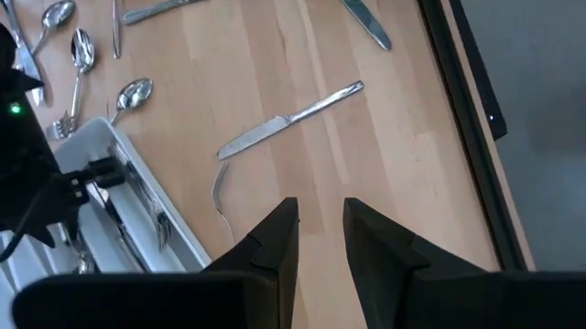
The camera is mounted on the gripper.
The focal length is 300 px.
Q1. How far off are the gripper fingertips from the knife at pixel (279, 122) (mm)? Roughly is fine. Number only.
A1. 313

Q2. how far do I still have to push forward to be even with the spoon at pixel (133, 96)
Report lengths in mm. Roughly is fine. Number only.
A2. 359

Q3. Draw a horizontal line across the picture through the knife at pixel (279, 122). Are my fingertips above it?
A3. No.

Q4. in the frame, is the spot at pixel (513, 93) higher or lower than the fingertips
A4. Higher.

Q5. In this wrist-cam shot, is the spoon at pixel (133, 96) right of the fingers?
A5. No.

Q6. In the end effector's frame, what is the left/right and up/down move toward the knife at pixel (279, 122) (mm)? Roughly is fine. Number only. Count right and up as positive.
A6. (-27, -37)

